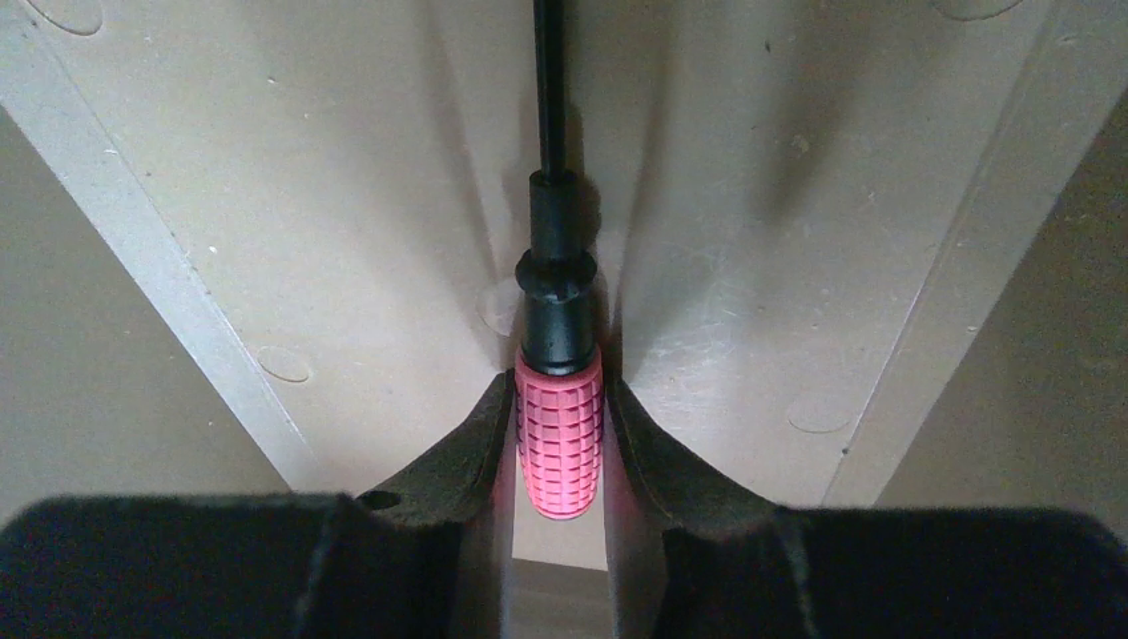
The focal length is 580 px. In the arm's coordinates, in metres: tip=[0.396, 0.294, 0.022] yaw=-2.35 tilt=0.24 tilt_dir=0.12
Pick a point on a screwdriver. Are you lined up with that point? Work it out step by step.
Screwdriver: pixel (555, 280)
Spot straight below the gripper: (562, 384)
Offset right in the picture ≈ 0.001 m
Offset up in the picture ≈ 0.042 m
Picture right, in the arm's axes = (cos(yaw), sin(yaw)) = (cos(-2.35), sin(-2.35)) = (-0.703, -0.711)
Picture up, in the arm's axes = (-sin(yaw), cos(yaw)) = (0.711, -0.703)
Move = offset right * picture right + offset up * picture up = 0.001 * (-0.703, -0.711) + 0.042 * (0.711, -0.703) = (0.029, -0.030) m
New position = tip + move = (0.396, 0.294) + (0.029, -0.030) = (0.425, 0.264) m
Length of the move = sqrt(0.029^2 + (-0.030)^2) = 0.042 m
Lined up (within 0.02 m)? 0.042 >= 0.02, so no
